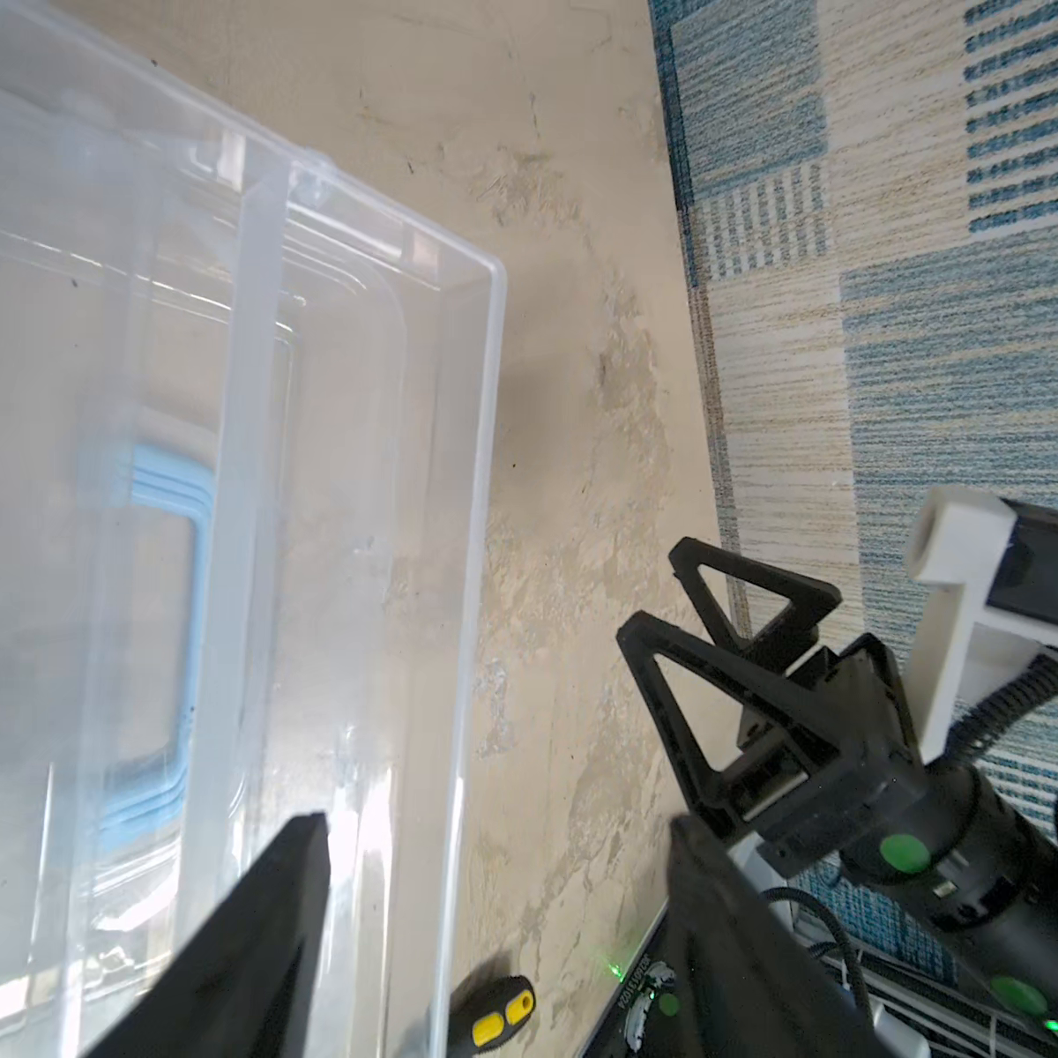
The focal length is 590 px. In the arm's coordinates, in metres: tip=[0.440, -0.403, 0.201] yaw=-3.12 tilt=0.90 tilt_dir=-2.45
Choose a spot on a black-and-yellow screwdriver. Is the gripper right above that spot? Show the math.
Black-and-yellow screwdriver: pixel (489, 1016)
Where the gripper would land: (152, 674)
Offset right in the picture ≈ 0.170 m
Offset up in the picture ≈ -0.201 m
Picture right, in the arm's axes = (cos(yaw), sin(yaw)) = (cos(-3.12), sin(-3.12)) = (-1.000, -0.022)
Picture up, in the arm's axes = (-sin(yaw), cos(yaw)) = (0.022, -1.000)
Move = offset right * picture right + offset up * picture up = 0.170 * (-1.000, -0.022) + (-0.201) * (0.022, -1.000) = (-0.174, 0.197) m
Goal = tip + move = (0.440, -0.403) + (-0.174, 0.197) = (0.266, -0.206) m
Distance to move = sqrt((-0.174)^2 + 0.197^2) = 0.263 m
Lined up (within 0.02 m)? 0.263 >= 0.02, so no
